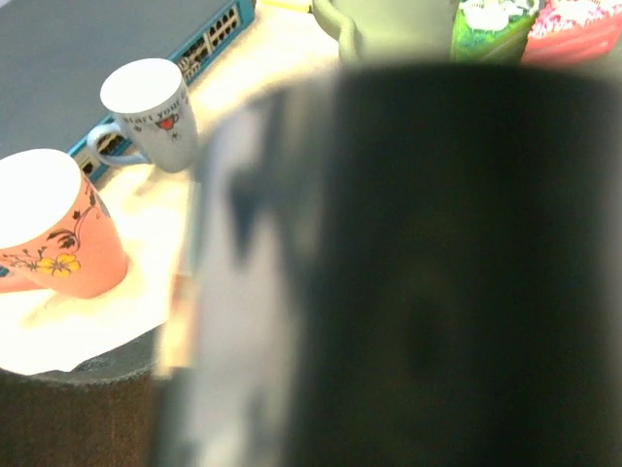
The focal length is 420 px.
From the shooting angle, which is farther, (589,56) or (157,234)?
(157,234)

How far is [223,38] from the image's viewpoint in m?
0.522

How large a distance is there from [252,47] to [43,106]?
24.5 centimetres

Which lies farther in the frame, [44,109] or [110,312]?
[44,109]

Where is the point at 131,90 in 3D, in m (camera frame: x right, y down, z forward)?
(-0.151, -0.120, 0.358)

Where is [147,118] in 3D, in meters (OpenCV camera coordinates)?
(-0.134, -0.094, 0.348)

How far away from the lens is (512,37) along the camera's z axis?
0.243 meters

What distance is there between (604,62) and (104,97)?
37.1cm

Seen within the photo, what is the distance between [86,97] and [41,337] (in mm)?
240

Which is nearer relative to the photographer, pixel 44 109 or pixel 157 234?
pixel 157 234

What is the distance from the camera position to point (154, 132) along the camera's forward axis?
0.364m

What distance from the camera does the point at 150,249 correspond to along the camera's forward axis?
370 mm

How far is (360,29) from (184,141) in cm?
18.8

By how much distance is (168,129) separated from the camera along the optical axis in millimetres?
367

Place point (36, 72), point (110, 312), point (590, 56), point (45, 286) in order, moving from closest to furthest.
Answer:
point (590, 56) → point (45, 286) → point (110, 312) → point (36, 72)

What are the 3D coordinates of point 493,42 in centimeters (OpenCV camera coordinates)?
(10.6, -11.1, 24.3)

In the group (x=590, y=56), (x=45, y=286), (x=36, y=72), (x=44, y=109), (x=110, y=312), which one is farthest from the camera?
(x=36, y=72)

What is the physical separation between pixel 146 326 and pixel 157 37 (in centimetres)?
33.4

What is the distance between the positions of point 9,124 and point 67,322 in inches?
8.71

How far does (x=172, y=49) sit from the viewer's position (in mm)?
467

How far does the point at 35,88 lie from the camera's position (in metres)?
0.447

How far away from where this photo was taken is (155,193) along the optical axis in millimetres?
407

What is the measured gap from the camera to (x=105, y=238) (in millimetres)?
311
